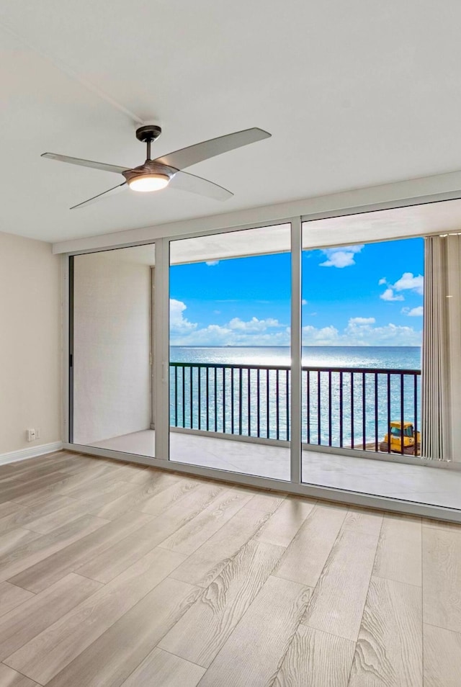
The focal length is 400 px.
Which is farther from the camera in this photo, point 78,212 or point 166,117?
point 78,212

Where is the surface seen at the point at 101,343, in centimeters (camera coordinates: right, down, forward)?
(-149, 0, 466)

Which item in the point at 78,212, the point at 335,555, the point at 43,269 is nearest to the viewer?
the point at 335,555

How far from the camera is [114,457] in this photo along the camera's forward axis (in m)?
4.51

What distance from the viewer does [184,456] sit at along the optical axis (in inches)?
160

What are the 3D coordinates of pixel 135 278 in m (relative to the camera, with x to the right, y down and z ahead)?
(-1.05, -0.72, 4.46)

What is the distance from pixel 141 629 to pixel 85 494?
1817 mm

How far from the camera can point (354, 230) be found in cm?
332

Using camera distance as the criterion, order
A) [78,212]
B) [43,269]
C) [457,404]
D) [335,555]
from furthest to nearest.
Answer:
1. [43,269]
2. [78,212]
3. [457,404]
4. [335,555]

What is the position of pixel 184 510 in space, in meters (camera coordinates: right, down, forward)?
(-0.35, 1.30, 3.12)

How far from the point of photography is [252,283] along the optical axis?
12.1 feet

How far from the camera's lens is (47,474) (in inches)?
156

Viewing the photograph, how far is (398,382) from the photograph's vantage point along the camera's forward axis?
3.17 metres

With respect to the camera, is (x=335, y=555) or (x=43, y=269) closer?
(x=335, y=555)

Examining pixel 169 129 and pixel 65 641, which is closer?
pixel 65 641

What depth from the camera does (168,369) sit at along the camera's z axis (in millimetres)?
4207

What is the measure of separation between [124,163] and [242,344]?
1.83 meters

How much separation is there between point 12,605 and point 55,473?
2111 mm

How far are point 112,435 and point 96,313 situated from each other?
1.43 meters

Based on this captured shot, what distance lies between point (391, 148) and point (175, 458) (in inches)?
129

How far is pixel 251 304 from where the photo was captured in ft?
12.1

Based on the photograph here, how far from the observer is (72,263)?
498 cm

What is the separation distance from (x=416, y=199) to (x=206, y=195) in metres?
1.71
